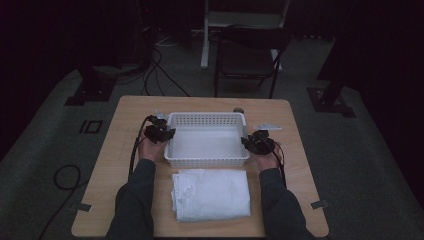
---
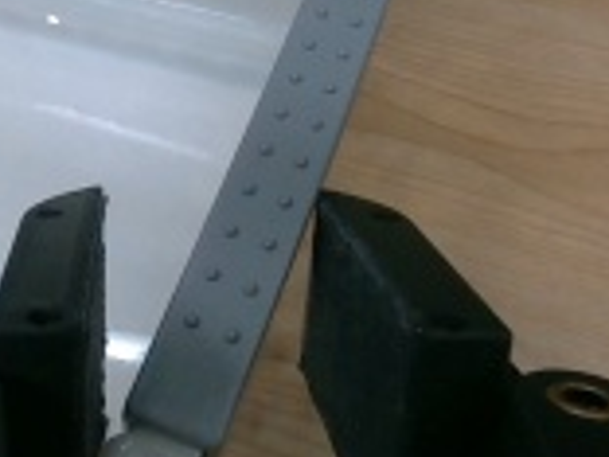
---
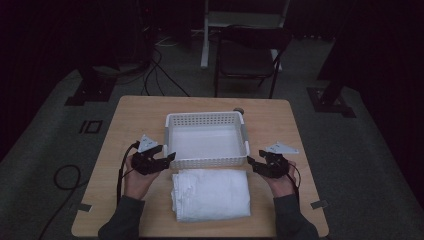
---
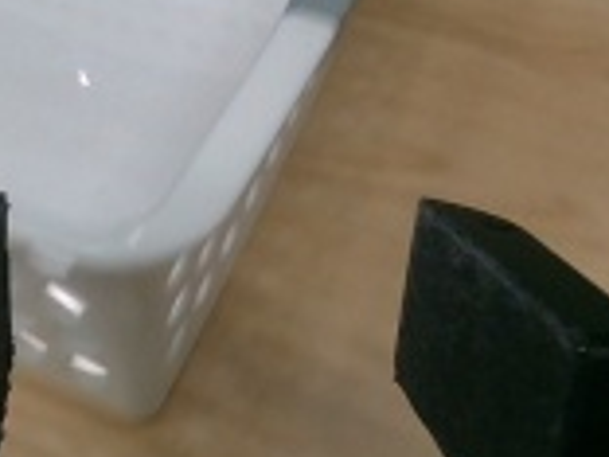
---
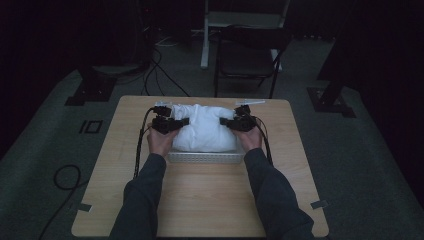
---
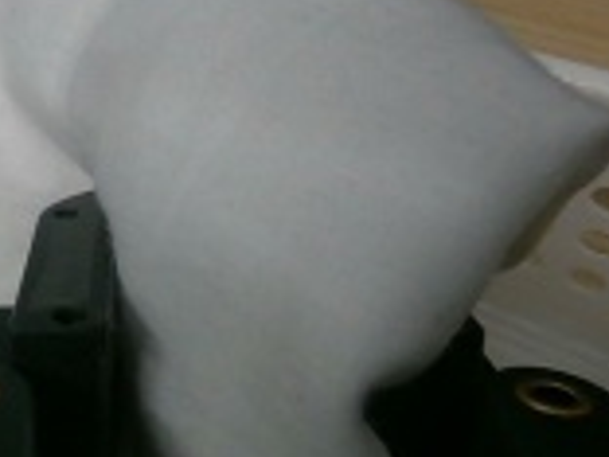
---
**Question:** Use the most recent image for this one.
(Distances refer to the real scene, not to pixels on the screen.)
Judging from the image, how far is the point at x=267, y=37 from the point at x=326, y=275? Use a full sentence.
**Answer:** A straight line from the point at x=267, y=37 to the point at x=326, y=275 would be 0.9 inches long.

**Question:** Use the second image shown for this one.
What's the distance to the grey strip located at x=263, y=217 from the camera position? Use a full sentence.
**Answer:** The grey strip located at x=263, y=217 appears at a camera distance of 3.9 inches.

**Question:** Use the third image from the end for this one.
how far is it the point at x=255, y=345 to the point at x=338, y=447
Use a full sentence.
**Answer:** Going straight from the point at x=255, y=345 to the point at x=338, y=447 covers 1.2 inches.

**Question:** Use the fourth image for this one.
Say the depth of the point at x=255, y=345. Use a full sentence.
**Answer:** The camera is separated from the point at x=255, y=345 by 8.3 inches.

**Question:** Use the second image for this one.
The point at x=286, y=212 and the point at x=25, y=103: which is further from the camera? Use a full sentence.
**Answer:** Measured from the camera, the farther of the point at x=286, y=212 and the point at x=25, y=103 is the point at x=25, y=103.

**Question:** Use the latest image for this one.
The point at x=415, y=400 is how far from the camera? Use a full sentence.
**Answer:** Measured from the camera, the point at x=415, y=400 is 3.2 inches away.

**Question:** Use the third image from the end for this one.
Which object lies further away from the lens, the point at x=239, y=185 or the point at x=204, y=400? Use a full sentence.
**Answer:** Between the point at x=239, y=185 and the point at x=204, y=400, the object deeper in the scene is the point at x=204, y=400.

